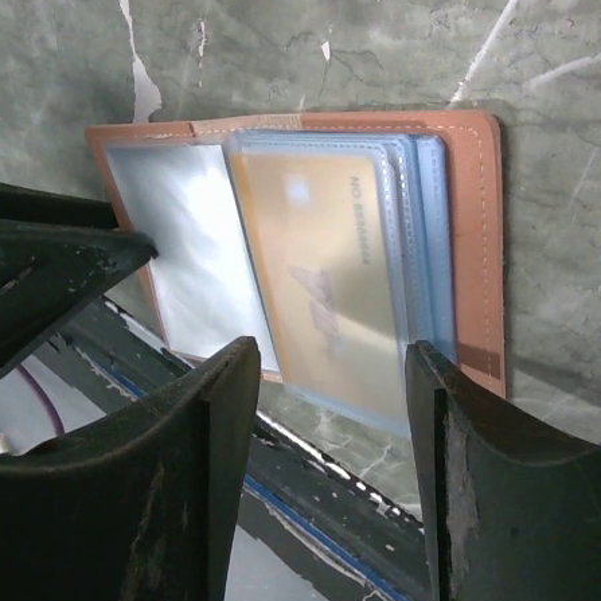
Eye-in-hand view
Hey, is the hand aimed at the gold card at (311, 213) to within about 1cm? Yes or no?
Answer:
No
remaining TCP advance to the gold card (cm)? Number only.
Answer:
2.9
